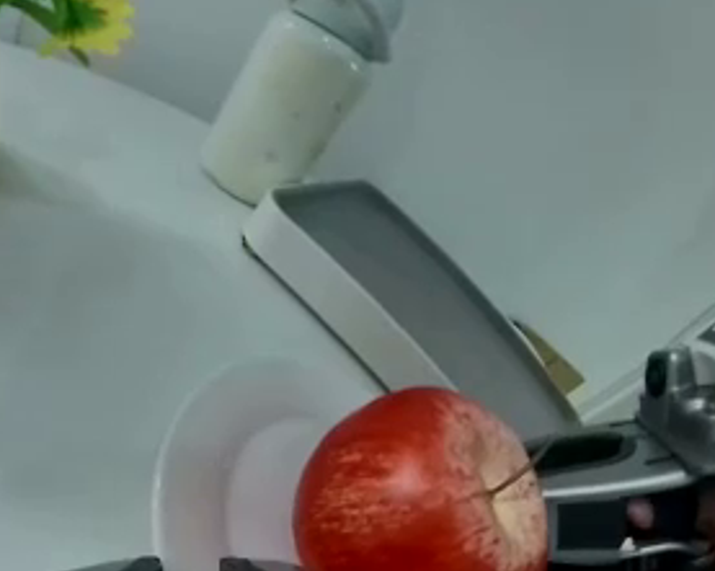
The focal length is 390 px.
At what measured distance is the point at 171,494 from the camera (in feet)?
0.345

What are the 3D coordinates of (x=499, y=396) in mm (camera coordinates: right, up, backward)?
(121, -86, -336)

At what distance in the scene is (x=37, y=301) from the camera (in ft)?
0.368

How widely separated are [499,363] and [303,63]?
305 mm

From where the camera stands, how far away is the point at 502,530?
0.115m

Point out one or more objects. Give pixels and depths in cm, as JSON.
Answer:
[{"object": "pale plate", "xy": [215, 471], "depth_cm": 12.1}]

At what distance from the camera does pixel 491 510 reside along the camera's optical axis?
4.66 inches

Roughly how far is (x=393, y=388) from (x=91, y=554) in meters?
0.189

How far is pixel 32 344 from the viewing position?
99 mm

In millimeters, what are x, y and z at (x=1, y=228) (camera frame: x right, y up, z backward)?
(-145, 34, -121)

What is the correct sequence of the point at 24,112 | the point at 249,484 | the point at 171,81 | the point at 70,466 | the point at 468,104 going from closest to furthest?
the point at 70,466 → the point at 249,484 → the point at 24,112 → the point at 171,81 → the point at 468,104

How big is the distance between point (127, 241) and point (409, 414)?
152 millimetres

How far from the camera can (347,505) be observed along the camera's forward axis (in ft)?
0.368

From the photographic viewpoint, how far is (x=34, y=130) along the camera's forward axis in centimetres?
18.8

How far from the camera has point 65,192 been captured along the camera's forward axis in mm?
167

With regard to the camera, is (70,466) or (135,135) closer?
(70,466)

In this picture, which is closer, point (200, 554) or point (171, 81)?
point (200, 554)

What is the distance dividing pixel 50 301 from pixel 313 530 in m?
0.129
